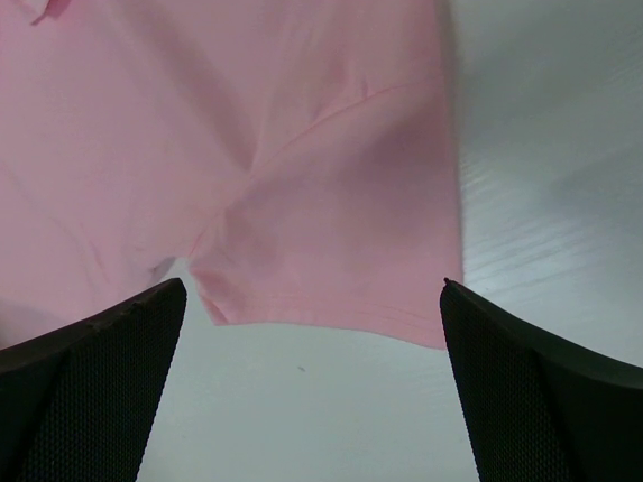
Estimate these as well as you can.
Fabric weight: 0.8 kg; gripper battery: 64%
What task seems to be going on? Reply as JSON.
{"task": "handling or folding a garment"}
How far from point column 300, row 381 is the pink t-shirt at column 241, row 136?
roughly 16.0 cm
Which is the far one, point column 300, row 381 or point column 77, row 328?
point column 300, row 381
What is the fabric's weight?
0.8 kg
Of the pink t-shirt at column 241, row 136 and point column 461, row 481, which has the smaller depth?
the pink t-shirt at column 241, row 136
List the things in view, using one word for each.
Fabric, surface, gripper
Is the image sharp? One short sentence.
No, the image looks somewhat soft and blurry.
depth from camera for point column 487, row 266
roughly 19.8 cm
